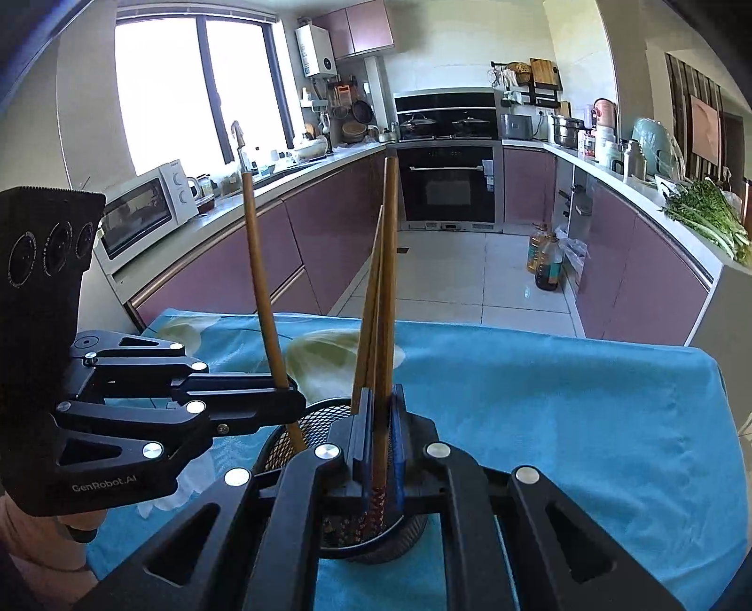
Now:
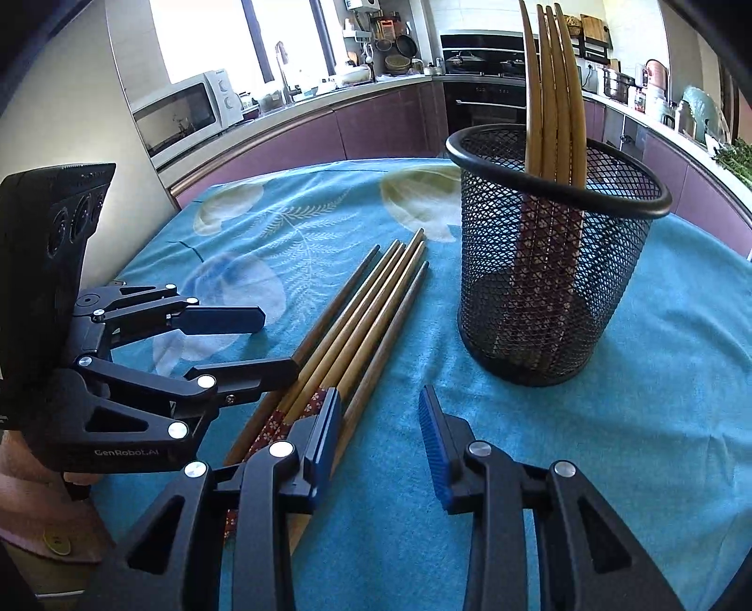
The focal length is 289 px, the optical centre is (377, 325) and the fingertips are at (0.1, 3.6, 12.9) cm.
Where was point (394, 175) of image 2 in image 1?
[296, 344]
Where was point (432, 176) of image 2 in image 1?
[327, 348]
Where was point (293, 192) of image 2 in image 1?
[223, 350]
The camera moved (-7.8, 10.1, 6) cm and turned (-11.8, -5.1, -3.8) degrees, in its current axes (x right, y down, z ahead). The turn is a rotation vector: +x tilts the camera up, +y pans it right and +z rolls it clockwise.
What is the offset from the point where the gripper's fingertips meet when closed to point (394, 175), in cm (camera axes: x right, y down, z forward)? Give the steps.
Match in image 1: (296, 344)
Lens distortion: too large to triangulate
Depth by eye ~ 26.2 cm
Right of the camera ~ 1.7 cm
Down from the camera ~ -15.0 cm
From the fingertips = (right, down, depth) - fingertips = (1.7, -15.0, 26.2) - (0.1, 3.6, 12.9) = (1.6, -18.6, 13.3) cm
Would closing now pinch that exact spot? no
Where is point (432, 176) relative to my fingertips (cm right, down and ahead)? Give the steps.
Match in image 1: (327, 348)
Lens distortion: too large to triangulate
Depth by eye ~ 25.1 cm
Right of the camera ~ 5.3 cm
Down from the camera ~ -14.4 cm
From the fingertips = (right, down, depth) - fingertips = (5.3, -14.4, 25.1) - (0.1, 3.6, 12.9) = (5.2, -18.0, 12.2) cm
Would closing now pinch that exact spot? no
